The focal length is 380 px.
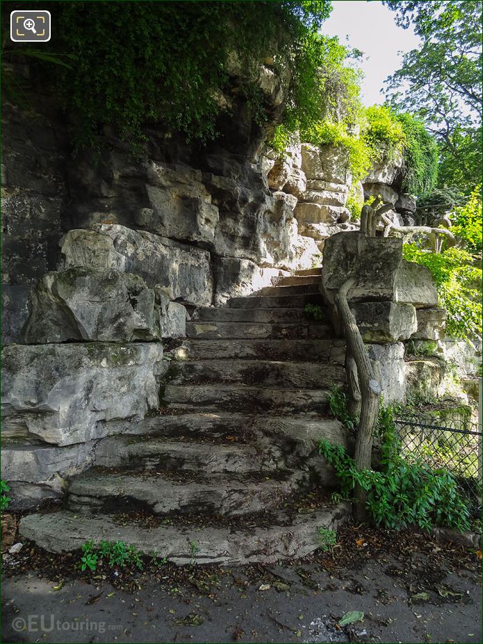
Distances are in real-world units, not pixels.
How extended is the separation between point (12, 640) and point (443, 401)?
469 cm

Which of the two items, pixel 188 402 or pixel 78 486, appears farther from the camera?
pixel 188 402

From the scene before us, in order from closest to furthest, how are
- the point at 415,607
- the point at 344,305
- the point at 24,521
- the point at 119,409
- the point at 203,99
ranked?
1. the point at 415,607
2. the point at 24,521
3. the point at 119,409
4. the point at 344,305
5. the point at 203,99

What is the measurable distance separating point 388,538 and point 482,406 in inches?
53.4

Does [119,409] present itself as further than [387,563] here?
Yes

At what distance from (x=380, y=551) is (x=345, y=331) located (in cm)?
188

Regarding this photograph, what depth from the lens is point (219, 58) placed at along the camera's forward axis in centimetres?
464

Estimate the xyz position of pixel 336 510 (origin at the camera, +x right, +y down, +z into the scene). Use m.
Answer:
(0.71, 1.41, 2.85)

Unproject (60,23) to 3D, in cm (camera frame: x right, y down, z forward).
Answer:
(-190, -313, 399)

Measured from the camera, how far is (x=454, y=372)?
562 cm

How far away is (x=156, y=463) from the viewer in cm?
305

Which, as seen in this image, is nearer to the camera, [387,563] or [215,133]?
[387,563]

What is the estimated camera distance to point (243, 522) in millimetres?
2641

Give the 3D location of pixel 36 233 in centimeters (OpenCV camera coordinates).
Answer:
(-243, -105, 452)

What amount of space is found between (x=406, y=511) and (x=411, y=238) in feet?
27.6

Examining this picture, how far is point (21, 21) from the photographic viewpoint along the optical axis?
312 centimetres

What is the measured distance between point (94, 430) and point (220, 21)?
4682mm

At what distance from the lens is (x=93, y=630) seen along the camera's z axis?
194 centimetres

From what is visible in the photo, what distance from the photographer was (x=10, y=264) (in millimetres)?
4289

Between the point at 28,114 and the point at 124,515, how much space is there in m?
4.58

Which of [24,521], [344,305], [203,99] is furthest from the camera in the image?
[203,99]

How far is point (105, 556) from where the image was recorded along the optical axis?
2412mm

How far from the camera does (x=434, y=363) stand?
4.80 m
